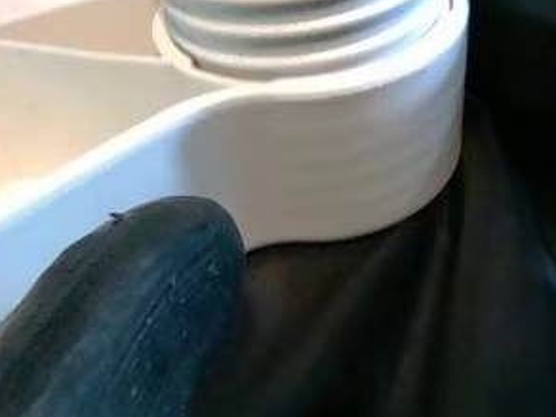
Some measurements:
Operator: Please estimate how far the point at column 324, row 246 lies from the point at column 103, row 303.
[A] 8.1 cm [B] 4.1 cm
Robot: [A] 8.1 cm
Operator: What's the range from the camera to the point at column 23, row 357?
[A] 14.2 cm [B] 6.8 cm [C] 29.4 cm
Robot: [B] 6.8 cm
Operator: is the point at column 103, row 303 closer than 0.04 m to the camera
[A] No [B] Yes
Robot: [A] No
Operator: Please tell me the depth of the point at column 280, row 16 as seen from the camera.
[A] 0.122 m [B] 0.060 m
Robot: [A] 0.122 m
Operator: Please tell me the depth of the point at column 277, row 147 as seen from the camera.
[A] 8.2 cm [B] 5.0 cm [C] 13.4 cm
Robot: [C] 13.4 cm
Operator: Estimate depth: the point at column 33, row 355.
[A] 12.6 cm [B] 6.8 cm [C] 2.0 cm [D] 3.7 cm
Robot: [B] 6.8 cm
